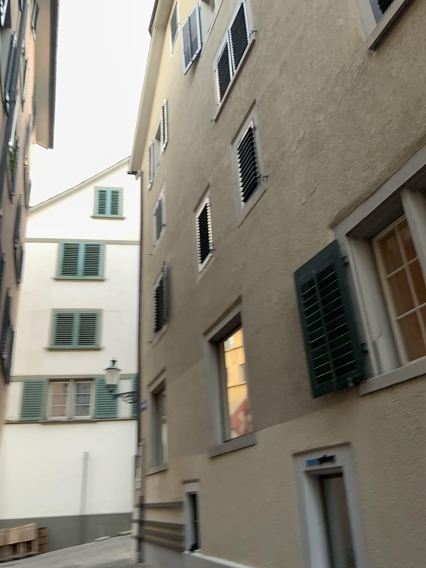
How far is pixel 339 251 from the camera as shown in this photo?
15.0 ft

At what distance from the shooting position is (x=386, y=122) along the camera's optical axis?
13.5 ft

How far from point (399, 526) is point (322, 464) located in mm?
1100

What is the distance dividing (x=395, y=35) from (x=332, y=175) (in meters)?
1.30

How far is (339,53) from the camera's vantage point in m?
4.67

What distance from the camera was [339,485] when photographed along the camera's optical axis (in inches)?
169

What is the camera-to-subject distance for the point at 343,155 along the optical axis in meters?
4.62

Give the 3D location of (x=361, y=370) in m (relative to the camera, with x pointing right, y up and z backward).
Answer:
(1.28, -0.76, -4.12)

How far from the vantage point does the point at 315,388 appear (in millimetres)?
4672

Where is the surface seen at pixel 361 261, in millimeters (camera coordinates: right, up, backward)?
(1397, 195, -4504)

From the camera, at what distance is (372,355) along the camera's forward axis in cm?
414

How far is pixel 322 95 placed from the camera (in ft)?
16.1

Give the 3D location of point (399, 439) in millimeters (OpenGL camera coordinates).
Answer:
(1407, -1190, -3615)

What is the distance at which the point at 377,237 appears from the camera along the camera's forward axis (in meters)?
4.72
